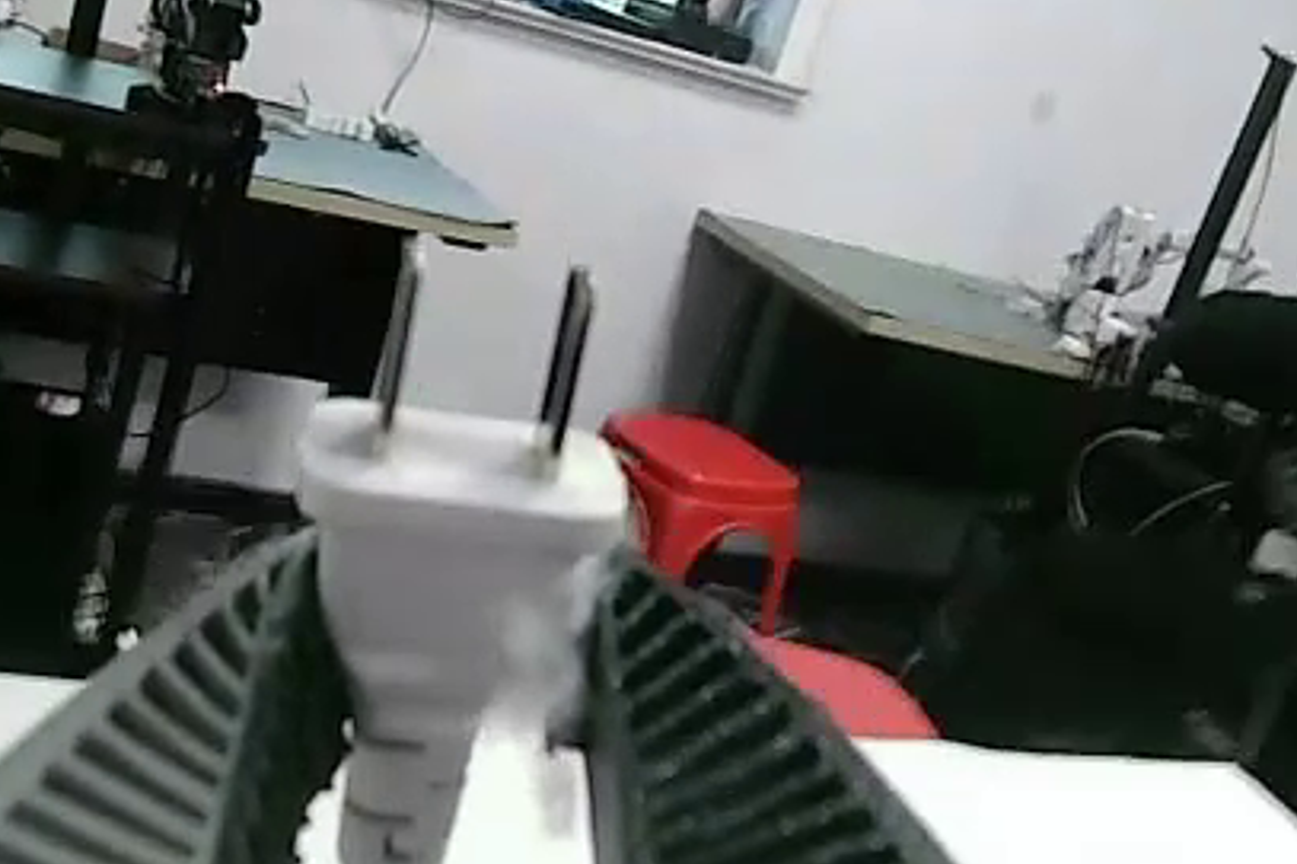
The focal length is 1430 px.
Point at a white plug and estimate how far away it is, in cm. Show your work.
Location: (457, 521)
Edges: (321, 582), (612, 547)
Span in pixels = √((612 - 321)² + (582 - 547)²) = 293 px
Physical span ≈ 2.4 cm
Depth = focal length × physical span / span in pixels = 1430 × 2.4 / 293 = 11.7 cm
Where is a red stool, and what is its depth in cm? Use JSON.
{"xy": [705, 486], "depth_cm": 205.6}
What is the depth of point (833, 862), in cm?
8.8
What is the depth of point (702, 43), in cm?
254.4
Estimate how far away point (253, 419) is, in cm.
230.1
